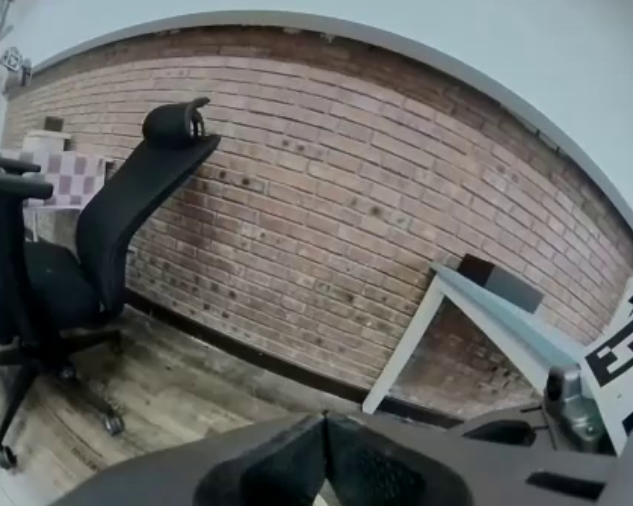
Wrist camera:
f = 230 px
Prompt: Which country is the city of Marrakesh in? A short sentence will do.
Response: Marrakesh is in Morocco.

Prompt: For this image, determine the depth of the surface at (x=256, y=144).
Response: Looking through the camera, the surface at (x=256, y=144) is about 865 mm away.

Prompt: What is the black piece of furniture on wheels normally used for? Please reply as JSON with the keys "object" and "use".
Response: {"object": "office chair", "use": "sitting, usually at a desk"}

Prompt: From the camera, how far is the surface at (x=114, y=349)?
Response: The range from the camera to the surface at (x=114, y=349) is 751 mm.

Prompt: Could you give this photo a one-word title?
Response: Workspace

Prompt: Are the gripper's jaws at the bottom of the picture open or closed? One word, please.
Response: Closed

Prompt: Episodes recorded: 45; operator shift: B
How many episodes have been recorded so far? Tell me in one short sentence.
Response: So far, 45 episodes have been recorded.

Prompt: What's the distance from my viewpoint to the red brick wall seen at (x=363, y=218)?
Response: The camera sees the red brick wall seen at (x=363, y=218) at a depth of 848 mm.

